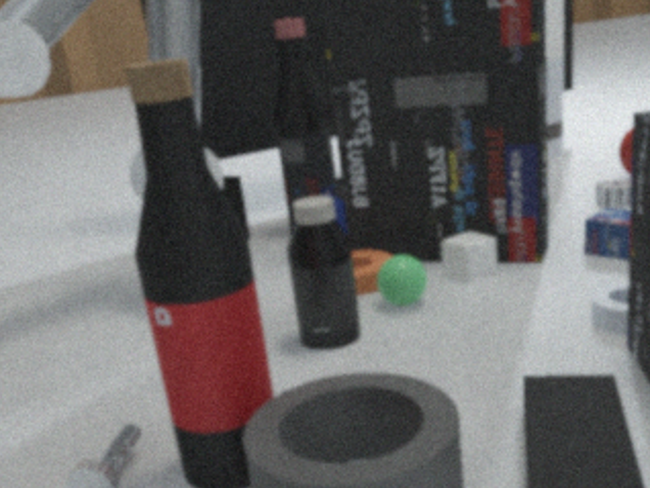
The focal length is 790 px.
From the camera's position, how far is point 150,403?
554mm

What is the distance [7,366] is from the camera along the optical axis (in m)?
0.65

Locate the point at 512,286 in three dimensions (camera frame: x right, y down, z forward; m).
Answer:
(0.163, 0.038, 0.680)

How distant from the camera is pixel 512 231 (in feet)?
2.38

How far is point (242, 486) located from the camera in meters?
0.44

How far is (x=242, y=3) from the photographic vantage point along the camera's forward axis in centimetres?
93.0

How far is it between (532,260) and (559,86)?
0.978 feet

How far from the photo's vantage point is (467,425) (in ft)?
1.55

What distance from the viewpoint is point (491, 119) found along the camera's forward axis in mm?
702

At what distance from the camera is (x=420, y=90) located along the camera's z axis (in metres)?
0.72

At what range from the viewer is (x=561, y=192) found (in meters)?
0.95

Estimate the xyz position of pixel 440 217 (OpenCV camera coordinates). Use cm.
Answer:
(11.0, -2.4, 74.9)

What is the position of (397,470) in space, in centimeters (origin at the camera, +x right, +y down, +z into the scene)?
(3.3, 10.4, 35.4)
